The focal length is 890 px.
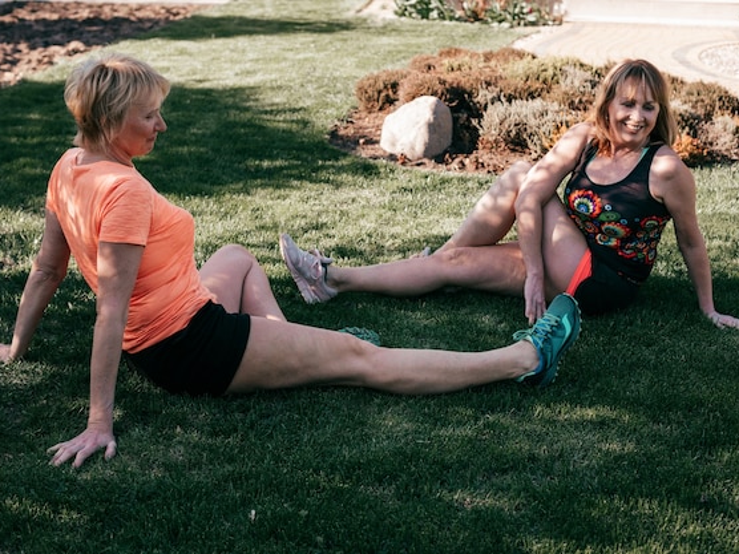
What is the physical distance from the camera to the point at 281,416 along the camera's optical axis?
371cm

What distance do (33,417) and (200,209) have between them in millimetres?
2954

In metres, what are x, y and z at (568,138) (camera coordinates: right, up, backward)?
(1.07, 0.74, -4.80)

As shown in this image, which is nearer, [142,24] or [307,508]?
[307,508]

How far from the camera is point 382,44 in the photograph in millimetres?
13452

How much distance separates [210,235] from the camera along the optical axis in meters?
5.95

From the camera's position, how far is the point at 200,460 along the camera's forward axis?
3417mm

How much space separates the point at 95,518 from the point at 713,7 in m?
15.9

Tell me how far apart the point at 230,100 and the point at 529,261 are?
5840 millimetres

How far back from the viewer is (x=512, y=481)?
330 centimetres

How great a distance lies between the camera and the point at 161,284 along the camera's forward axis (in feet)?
11.6

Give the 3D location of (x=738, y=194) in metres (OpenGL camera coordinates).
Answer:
(2.86, 0.64, -6.90)

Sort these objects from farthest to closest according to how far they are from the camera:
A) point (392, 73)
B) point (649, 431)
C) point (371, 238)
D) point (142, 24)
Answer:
point (142, 24) > point (392, 73) > point (371, 238) > point (649, 431)

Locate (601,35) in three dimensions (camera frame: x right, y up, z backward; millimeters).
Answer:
(3838, 4003, -14749)

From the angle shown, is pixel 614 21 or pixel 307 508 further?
pixel 614 21

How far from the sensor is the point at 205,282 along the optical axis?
13.4 feet

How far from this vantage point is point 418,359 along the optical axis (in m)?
3.84

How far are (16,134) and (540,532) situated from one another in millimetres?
6782

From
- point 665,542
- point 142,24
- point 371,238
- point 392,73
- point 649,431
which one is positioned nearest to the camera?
point 665,542

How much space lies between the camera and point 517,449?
11.5ft

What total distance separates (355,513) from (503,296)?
2.21 metres

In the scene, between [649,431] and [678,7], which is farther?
[678,7]

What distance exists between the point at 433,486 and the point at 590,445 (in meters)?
0.71
